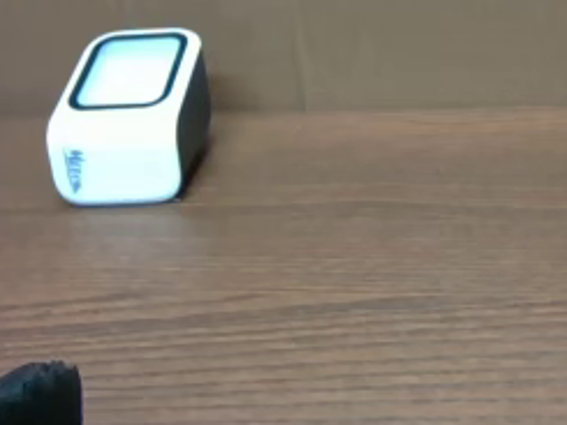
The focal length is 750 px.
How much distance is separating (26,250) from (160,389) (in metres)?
0.180

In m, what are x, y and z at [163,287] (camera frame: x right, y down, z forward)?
(-0.065, 0.042, 0.459)

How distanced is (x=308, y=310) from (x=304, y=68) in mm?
285

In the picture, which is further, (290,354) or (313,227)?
(313,227)

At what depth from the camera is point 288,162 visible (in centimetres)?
57.5

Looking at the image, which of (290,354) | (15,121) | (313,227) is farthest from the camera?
(15,121)

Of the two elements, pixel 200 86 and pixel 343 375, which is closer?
pixel 343 375

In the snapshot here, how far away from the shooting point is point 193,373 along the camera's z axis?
391 mm

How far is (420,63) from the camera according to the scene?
610 mm

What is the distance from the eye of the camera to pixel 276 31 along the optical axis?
632 millimetres

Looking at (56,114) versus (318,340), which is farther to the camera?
(56,114)

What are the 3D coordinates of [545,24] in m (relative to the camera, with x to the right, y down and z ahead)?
(0.207, -0.150, 0.563)

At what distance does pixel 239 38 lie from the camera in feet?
2.117

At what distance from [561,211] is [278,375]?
210 mm

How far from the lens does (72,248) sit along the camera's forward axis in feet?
1.687

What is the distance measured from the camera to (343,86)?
25.23 inches

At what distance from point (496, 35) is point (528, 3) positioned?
1.47 inches

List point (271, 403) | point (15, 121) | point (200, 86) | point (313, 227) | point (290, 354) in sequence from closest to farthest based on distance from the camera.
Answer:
point (271, 403)
point (290, 354)
point (313, 227)
point (200, 86)
point (15, 121)

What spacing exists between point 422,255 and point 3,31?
1.510 ft

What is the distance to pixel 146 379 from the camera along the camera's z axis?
0.392 meters

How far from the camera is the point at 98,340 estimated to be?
1.399 feet

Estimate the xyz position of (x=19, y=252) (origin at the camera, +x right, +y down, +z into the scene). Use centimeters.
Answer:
(-16.1, 2.3, 51.9)

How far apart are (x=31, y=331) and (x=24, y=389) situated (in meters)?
0.365
